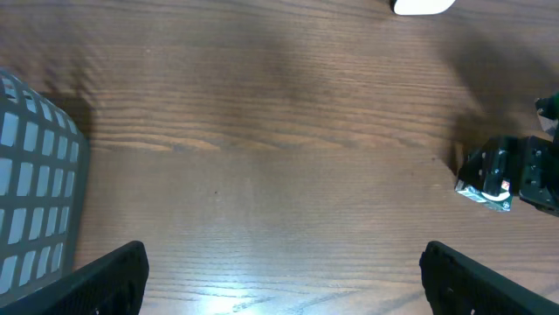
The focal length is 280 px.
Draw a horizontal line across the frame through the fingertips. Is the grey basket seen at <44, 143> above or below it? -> above
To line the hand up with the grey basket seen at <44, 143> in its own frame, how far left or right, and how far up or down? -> left 210 mm; down 25 mm
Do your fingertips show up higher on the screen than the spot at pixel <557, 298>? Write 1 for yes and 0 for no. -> 1
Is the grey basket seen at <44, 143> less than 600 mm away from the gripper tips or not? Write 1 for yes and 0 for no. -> 1
